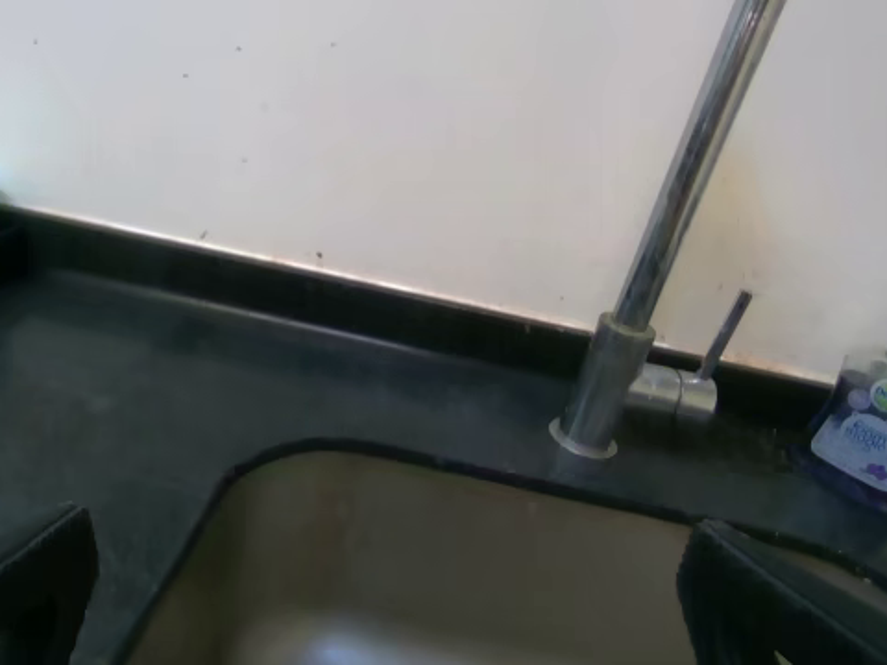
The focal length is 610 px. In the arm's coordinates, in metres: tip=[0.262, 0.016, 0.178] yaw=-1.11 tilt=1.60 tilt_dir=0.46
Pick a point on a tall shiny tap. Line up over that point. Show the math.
Tall shiny tap: pixel (675, 204)
Where the gripper would land: below the image
Gap right in the image: about 0.162 m
Gap up in the image: about 0.281 m
Image right, in the arm's axes = (cos(yaw), sin(yaw)) = (cos(-1.11), sin(-1.11)) = (0.445, -0.896)
Image up, in the arm's axes = (-sin(yaw), cos(yaw)) = (0.896, 0.445)
Move = gap right * image right + gap up * image up = 0.162 * (0.445, -0.896) + 0.281 * (0.896, 0.445) = (0.324, -0.020) m
Target = tip + move = (0.262, 0.016) + (0.324, -0.020) = (0.586, -0.004) m
Length of the move = sqrt(0.324^2 + (-0.020)^2) = 0.325 m
Already lined up (within 0.02 m)? 0.325 >= 0.02, so no
